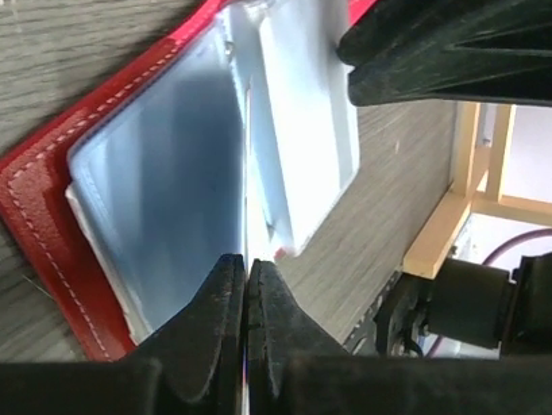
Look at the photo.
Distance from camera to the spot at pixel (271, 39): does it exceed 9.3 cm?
yes
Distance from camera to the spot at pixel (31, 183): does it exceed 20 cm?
no
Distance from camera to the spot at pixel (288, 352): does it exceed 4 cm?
yes
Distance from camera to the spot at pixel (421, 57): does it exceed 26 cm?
no
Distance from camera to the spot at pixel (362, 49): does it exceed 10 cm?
yes
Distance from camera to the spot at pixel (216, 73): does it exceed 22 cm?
no
